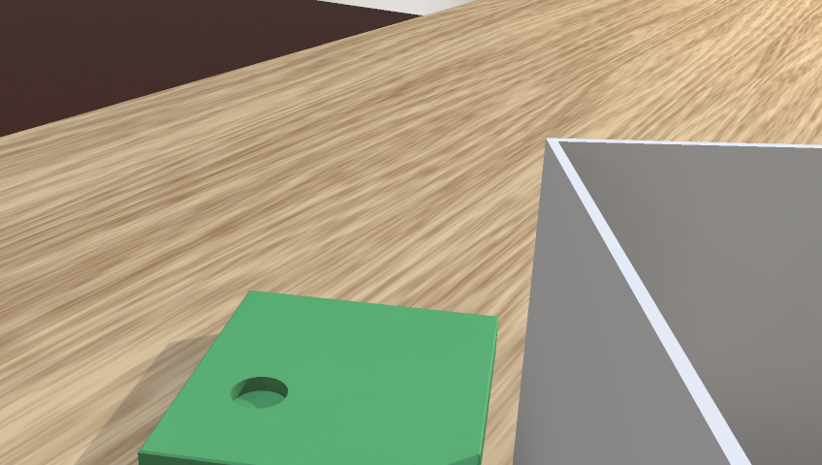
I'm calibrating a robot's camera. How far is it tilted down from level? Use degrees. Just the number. 23
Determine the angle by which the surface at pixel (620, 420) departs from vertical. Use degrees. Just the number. 0
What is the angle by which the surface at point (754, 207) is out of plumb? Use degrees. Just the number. 0
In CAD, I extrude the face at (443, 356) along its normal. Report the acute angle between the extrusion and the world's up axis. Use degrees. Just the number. 0
